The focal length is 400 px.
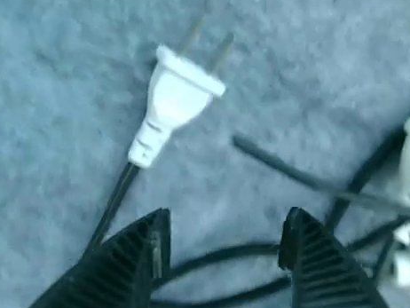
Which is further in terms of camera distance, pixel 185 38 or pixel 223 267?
pixel 223 267

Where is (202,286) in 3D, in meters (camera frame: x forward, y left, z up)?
(0.159, 0.001, -0.052)

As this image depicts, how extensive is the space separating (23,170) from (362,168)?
12.4 centimetres

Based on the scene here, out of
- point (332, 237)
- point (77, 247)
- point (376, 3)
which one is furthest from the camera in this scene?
point (77, 247)

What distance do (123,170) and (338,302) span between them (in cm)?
8.7

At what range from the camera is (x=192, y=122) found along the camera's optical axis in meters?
0.14

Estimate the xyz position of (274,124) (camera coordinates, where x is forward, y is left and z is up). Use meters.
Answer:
(0.144, -0.025, 0.011)

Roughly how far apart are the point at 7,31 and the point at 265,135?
0.314 feet

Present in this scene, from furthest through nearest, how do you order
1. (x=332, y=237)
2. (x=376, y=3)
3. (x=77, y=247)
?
(x=77, y=247) > (x=376, y=3) > (x=332, y=237)

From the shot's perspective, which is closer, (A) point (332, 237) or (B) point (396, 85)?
(A) point (332, 237)

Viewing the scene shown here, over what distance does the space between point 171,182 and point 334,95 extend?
0.07 m

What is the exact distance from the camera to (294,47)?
0.14 m

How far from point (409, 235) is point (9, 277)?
151mm

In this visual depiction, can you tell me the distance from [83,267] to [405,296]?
12.9cm

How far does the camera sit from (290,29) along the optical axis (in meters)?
0.14

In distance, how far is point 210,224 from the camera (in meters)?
0.15

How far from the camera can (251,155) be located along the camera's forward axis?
5.77 inches

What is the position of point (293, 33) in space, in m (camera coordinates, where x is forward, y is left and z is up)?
(0.136, -0.030, 0.041)

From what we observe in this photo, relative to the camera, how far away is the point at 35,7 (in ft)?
0.44

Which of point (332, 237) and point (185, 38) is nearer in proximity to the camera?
point (332, 237)

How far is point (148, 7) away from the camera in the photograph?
133mm

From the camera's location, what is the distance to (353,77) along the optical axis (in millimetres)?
140

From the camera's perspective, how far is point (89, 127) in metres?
0.14
